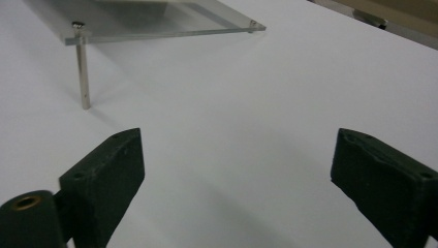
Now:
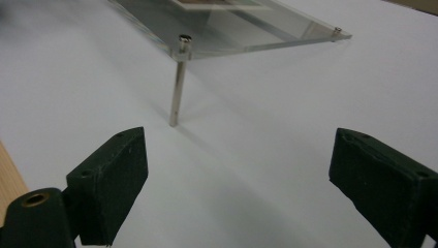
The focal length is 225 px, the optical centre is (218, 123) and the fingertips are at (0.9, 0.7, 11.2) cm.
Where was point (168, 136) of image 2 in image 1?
[82, 120]
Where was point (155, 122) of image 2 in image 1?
[67, 105]
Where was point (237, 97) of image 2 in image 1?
[150, 81]
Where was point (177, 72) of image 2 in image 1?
[78, 56]
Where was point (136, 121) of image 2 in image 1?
[48, 105]
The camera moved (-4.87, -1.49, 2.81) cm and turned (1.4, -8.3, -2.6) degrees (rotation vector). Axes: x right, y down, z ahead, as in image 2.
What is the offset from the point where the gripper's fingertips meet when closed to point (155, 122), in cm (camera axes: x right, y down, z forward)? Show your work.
Match in image 1: (67, 105)
Lens distortion: small
Without the rotation = (67, 105) rotated by (-1.4, 8.3, 2.6) degrees = (111, 106)
Shift in x = 111 - 155 = -44 px
Pixels from centre = 111 - 218 = -107 px
Depth = (focal length * move right - pixels from centre * move ahead) / shift = (225 * (-4.87) - (-107) * 2.81) / (-44) = (-1095.75 - (-300.67)) / (-44) = -795.08 / (-44) = 18.1 cm
Right of the camera = (x - centre x) * depth / focal length = (155 - 218) * 18.1 / 225 = -5.1 cm
Down from the camera = (y - centre y) * depth / focal length = (122 - 123) * 18.1 / 225 = -0.1 cm
From the fingertips = (right, down, depth) - fingertips = (-5.1, -0.1, 18.1) - (0.9, 0.7, 11.2) = (-6.0, -0.8, 6.9) cm
If I closed now, would that point be between the fingertips? no
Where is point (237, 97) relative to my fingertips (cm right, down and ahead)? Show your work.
Match in image 1: (150, 81)
Lens distortion: small
Without the rotation = (150, 81) rotated by (-1.4, 8.3, 2.6) degrees = (186, 86)
Shift in x = 186 - 237 = -51 px
Pixels from centre = 186 - 218 = -32 px
Depth = (focal length * move right - pixels from centre * move ahead) / shift = (225 * (-4.87) - (-32) * 2.81) / (-51) = (-1095.75 - (-89.92)) / (-51) = -1005.83 / (-51) = 19.7 cm
Right of the camera = (x - centre x) * depth / focal length = (237 - 218) * 19.7 / 225 = 1.7 cm
Down from the camera = (y - centre y) * depth / focal length = (97 - 123) * 19.7 / 225 = -2.3 cm
From the fingertips = (right, down, depth) - fingertips = (1.7, -2.3, 19.7) - (0.9, 0.7, 11.2) = (0.8, -3.0, 8.5) cm
If I closed now, would that point be between the fingertips? no
